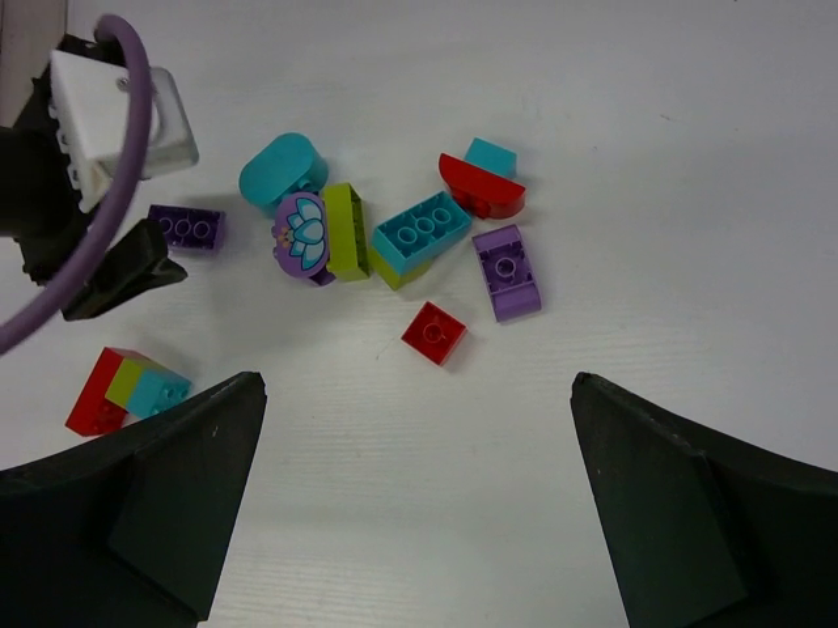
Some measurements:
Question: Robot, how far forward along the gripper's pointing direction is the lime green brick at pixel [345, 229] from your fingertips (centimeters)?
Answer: 19.3 cm or so.

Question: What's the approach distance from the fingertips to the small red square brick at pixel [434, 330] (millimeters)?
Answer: Something like 135 mm.

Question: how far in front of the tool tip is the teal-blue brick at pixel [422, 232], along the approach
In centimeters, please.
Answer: About 18.0 cm along the axis.

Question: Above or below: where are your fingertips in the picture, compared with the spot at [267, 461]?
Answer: The fingertips appear above the spot at [267, 461] in the picture.

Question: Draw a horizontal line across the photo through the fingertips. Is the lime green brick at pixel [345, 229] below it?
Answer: No.

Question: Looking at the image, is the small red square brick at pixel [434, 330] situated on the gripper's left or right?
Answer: Confirmed: right.

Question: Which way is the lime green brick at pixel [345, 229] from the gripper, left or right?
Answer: I'd say left.

